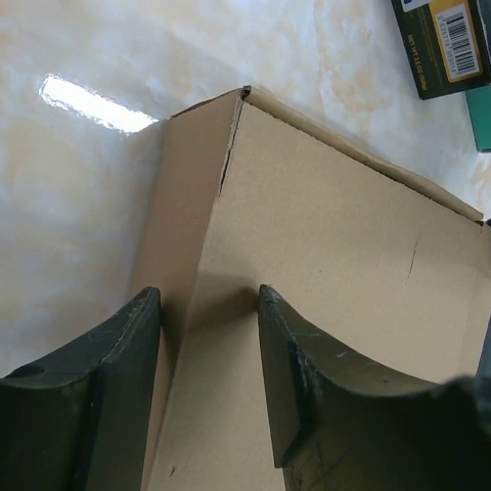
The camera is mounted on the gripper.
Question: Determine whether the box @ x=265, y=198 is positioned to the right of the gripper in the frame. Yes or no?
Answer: Yes.

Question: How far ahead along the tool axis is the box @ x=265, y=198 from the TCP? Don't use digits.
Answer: Thirty-two millimetres.

